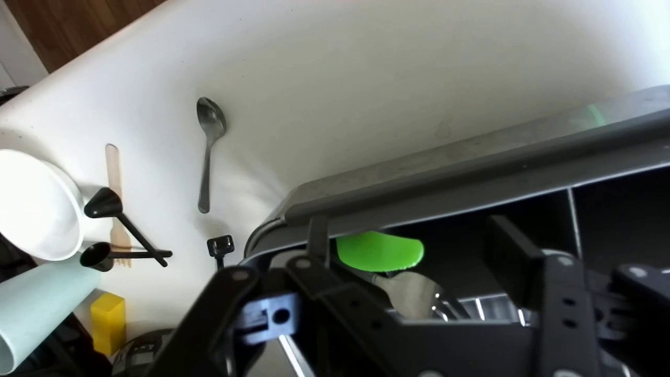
Which one's nearer, the metal spoon @ (210, 114) or the yellow block?
A. the yellow block
B. the metal spoon

B. the metal spoon

The yellow block: how long?
A. 16.1 cm
B. 8.8 cm
C. 29.6 cm
D. 4.8 cm

B. 8.8 cm

